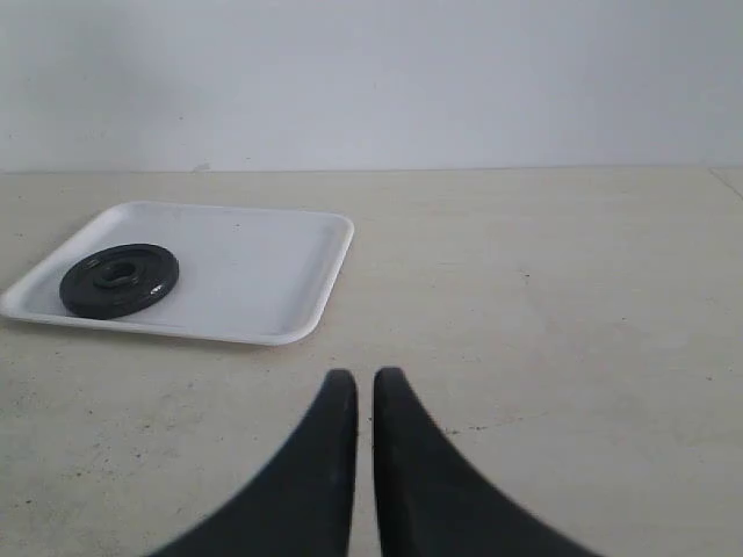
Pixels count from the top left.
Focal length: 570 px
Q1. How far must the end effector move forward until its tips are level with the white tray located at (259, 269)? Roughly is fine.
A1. 0.36 m.

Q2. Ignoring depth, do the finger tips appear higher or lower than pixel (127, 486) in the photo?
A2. Higher.

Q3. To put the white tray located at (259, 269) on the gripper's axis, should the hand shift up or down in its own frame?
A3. Down.

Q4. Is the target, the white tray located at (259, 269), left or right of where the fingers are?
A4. Left.

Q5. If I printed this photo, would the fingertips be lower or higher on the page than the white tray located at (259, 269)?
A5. Lower.

